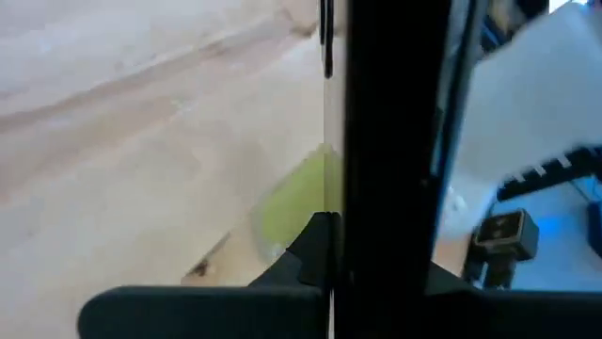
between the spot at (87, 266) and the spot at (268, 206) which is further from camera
spot at (268, 206)

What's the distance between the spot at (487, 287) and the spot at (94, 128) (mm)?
341

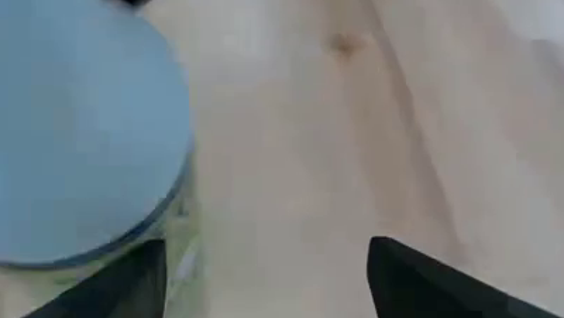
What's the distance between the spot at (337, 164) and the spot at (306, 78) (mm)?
58

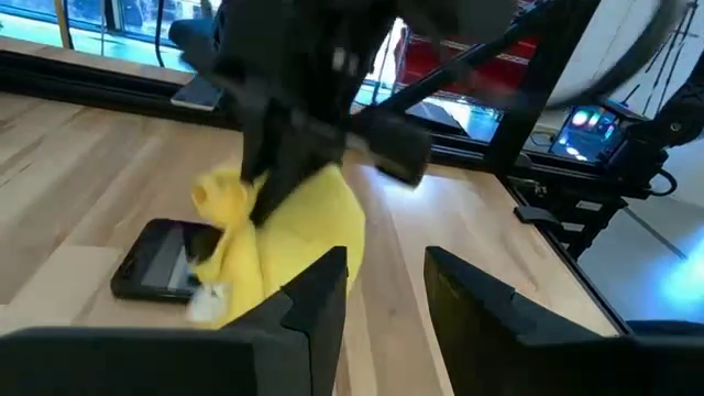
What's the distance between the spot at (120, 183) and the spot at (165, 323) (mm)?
154

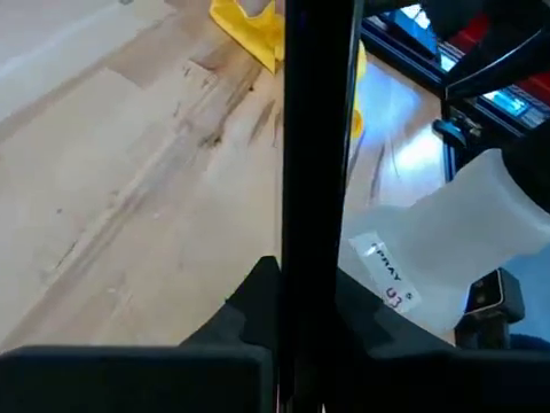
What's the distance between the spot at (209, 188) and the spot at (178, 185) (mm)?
30

